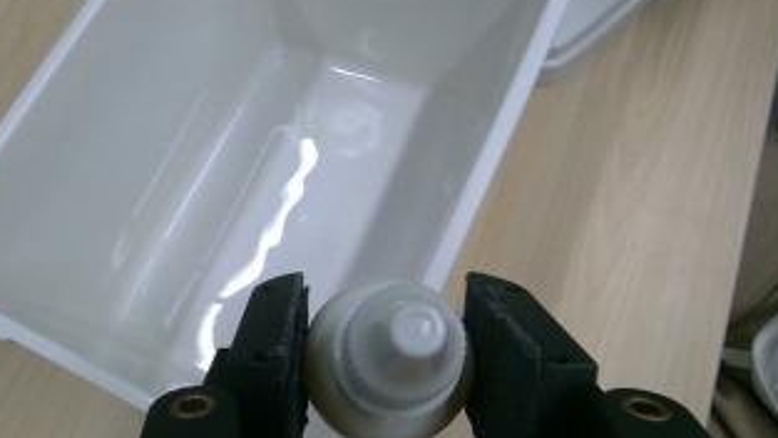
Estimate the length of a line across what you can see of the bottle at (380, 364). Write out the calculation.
True size ~ 2.7 cm
Endpoints: (306, 364), (466, 364)
Apparent size = 466 - 306 = 160 px
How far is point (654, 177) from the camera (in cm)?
31.5
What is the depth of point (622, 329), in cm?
29.3
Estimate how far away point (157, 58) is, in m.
0.27
